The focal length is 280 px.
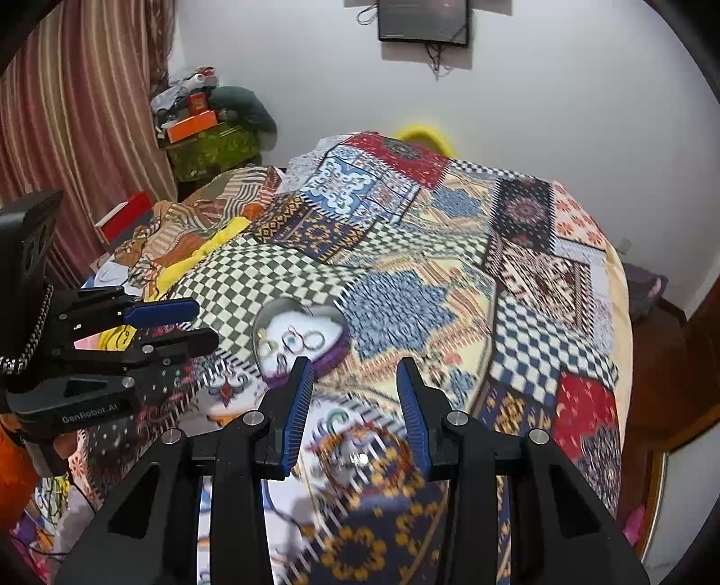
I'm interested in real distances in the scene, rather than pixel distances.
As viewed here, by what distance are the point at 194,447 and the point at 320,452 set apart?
5.71 inches

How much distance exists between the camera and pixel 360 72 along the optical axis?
3.356 ft

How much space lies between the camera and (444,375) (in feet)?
0.72

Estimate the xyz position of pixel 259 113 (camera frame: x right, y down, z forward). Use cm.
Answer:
(-52.0, -105.7, 127.8)

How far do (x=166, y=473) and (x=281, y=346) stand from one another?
0.721ft

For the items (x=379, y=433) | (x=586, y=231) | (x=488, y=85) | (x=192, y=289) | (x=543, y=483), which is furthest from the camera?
(x=488, y=85)

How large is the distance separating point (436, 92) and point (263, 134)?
3.587 feet

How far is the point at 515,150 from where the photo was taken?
98.0cm

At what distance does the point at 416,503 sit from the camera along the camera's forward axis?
15.2 cm

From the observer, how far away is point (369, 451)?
187mm

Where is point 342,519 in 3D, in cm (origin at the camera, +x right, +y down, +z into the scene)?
(-0.5, 15.2, 14.6)

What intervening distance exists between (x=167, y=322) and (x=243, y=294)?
0.593 feet

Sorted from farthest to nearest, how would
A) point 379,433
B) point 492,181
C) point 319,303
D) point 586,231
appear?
point 492,181
point 586,231
point 319,303
point 379,433

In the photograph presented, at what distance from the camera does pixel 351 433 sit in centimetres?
19.5

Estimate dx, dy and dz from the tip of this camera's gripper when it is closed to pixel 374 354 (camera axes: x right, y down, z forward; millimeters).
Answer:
(22, 19, 138)

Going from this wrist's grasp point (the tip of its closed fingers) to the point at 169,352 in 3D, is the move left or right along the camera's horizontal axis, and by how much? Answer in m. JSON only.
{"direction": "left", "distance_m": 0.107}

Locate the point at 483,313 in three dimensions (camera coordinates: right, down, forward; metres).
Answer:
(0.143, 0.018, 0.275)

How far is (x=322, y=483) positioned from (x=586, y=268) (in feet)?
1.85

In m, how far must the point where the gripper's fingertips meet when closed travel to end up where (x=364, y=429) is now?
0.09

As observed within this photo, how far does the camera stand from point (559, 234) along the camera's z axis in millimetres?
443

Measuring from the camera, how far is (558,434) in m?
0.18

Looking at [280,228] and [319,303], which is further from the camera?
[280,228]

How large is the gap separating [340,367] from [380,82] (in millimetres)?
1344

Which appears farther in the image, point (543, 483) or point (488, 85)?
point (488, 85)

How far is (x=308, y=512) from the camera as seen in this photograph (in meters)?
0.15

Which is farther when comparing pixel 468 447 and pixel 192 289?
pixel 192 289

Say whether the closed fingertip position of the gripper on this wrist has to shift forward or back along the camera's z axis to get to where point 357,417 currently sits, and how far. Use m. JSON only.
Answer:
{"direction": "forward", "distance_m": 0.075}
